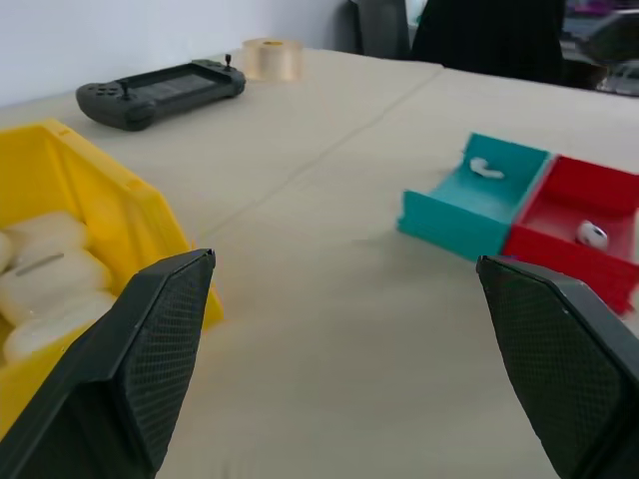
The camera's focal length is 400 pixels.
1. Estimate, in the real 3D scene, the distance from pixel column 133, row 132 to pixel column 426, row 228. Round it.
About 38 centimetres.
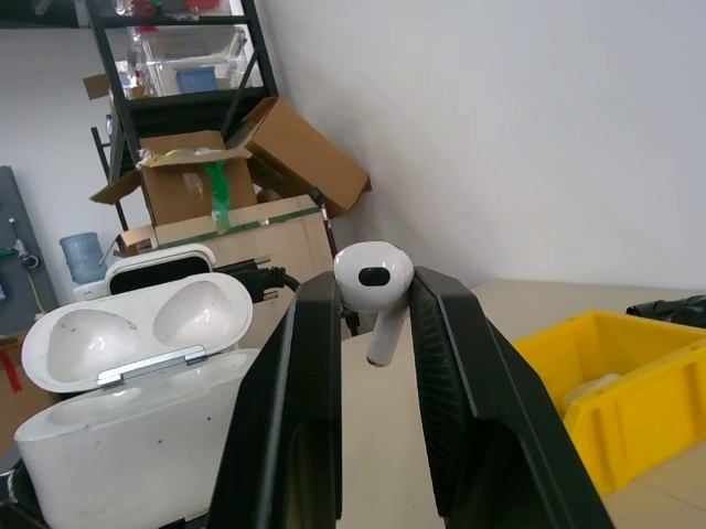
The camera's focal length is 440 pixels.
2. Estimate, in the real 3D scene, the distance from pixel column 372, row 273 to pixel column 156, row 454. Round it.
About 6 centimetres.
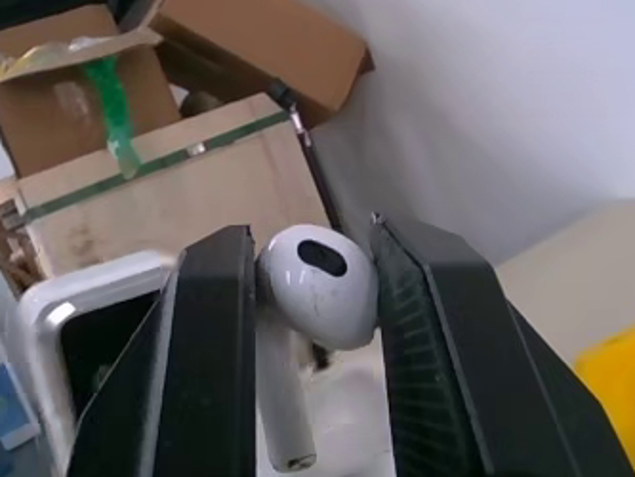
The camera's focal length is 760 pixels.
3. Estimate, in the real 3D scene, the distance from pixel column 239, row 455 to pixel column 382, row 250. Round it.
About 4 centimetres.
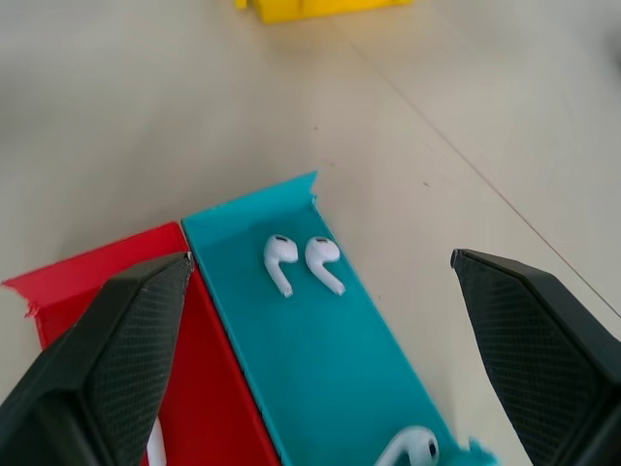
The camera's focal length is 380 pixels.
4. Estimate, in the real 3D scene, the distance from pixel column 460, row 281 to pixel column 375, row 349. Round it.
About 12 centimetres.
